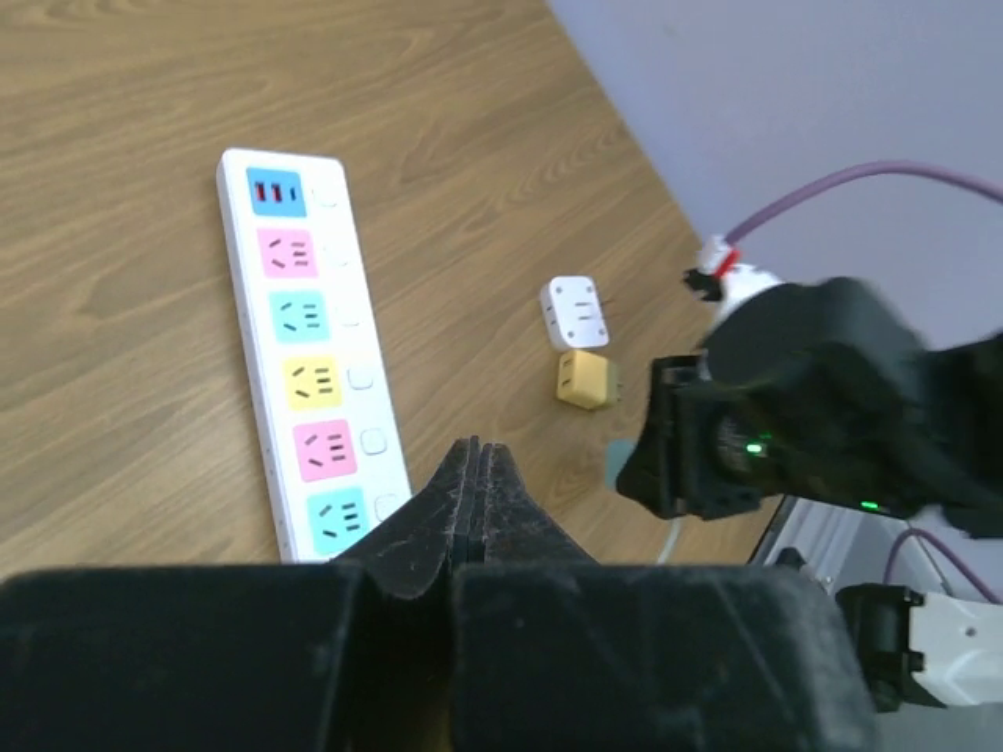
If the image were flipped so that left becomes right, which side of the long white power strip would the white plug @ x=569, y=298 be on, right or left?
left
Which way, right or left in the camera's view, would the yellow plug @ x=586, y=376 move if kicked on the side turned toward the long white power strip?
right
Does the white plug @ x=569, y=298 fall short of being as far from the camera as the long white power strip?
no
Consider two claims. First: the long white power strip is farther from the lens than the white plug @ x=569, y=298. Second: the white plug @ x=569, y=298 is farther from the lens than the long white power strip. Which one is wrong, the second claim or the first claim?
the first claim
